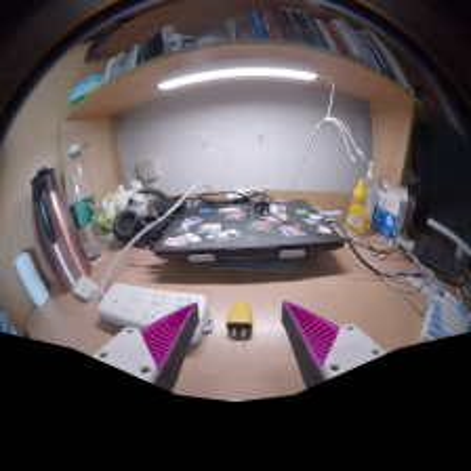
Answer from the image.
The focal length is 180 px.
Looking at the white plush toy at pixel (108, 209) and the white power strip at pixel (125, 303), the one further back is the white plush toy.
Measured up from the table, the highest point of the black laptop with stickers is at 6.2 cm.
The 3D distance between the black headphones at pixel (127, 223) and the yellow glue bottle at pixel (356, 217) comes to 62.9 cm.
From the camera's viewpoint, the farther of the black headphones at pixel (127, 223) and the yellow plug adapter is the black headphones.
